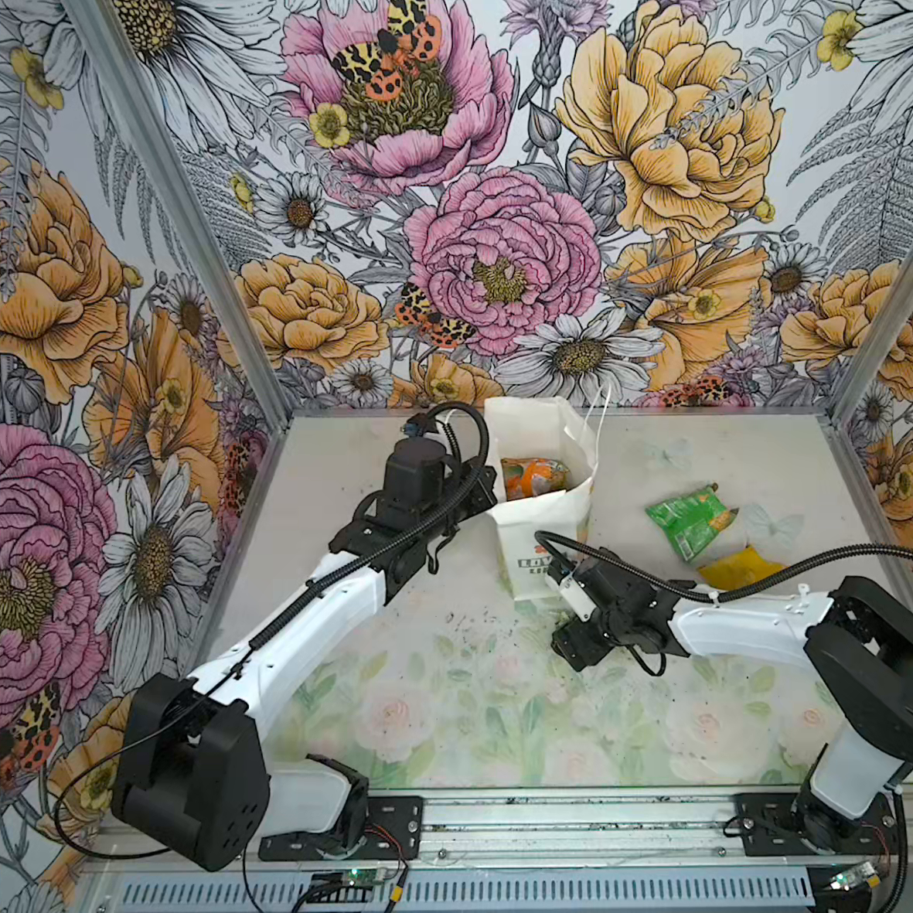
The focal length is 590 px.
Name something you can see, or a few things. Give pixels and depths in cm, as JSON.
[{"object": "orange snack bag", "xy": [522, 478], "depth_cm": 96.2}, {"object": "aluminium front rail", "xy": [465, 829], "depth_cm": 76.9}]
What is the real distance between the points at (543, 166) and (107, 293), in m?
0.632
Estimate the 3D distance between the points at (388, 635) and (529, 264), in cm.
66.2
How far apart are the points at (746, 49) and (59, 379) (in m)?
0.965
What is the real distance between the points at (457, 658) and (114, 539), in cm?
49.8
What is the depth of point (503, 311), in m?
1.089
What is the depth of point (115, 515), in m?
0.790
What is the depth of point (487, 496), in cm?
72.4
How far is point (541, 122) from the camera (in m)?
0.853
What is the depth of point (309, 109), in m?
0.834
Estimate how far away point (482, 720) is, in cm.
84.6
